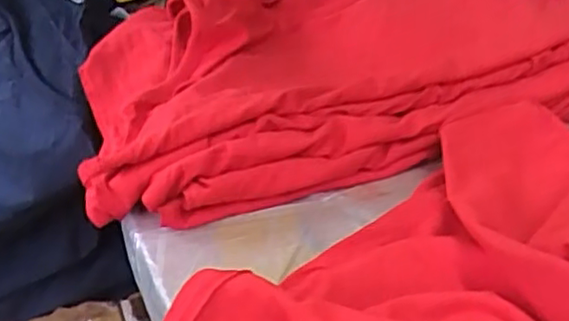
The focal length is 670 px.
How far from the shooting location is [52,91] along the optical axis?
2.174ft

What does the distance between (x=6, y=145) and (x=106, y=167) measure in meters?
0.19

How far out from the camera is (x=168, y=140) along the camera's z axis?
20.61 inches

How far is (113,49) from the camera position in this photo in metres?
0.68

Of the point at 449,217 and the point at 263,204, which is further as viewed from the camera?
the point at 263,204

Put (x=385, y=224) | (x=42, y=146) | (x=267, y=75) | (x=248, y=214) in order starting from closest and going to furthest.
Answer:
(x=385, y=224)
(x=248, y=214)
(x=42, y=146)
(x=267, y=75)

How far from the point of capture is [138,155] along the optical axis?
53.0 centimetres

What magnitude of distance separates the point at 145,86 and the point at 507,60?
12.73 inches

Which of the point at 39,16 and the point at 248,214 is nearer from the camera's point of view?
the point at 248,214

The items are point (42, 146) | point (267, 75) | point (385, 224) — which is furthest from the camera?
point (267, 75)

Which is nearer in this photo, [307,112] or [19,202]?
[307,112]

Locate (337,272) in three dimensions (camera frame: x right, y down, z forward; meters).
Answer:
(0.033, 0.070, 0.417)

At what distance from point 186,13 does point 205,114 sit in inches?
8.04

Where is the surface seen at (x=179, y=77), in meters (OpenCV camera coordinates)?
(-0.101, -0.080, 0.640)

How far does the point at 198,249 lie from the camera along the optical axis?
476mm

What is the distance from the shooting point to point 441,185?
0.49m

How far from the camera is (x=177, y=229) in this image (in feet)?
1.67

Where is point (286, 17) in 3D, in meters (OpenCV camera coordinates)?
(0.002, -0.160, 0.748)

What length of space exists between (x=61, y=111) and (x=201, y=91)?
14.8 centimetres

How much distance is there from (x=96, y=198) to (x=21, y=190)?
0.16 meters

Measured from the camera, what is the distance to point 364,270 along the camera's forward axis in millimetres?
415

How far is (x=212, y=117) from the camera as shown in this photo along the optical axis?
53.2 centimetres

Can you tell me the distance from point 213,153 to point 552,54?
30.3cm
